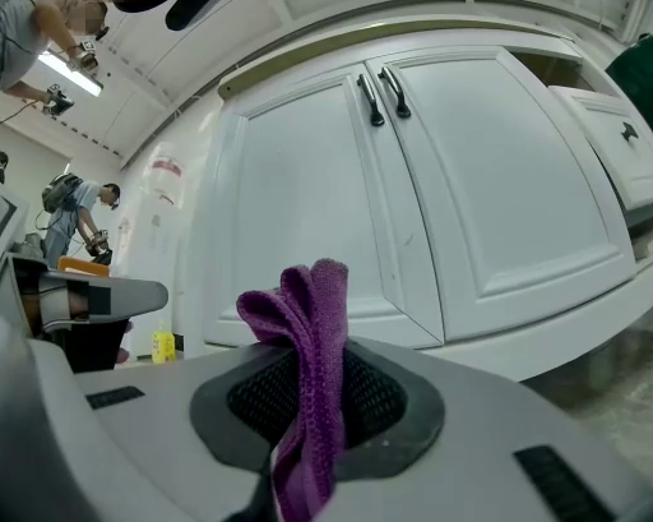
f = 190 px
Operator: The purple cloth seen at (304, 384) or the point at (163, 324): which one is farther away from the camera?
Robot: the point at (163, 324)
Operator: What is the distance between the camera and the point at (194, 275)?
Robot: 10 inches
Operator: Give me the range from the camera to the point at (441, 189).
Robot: 7 inches
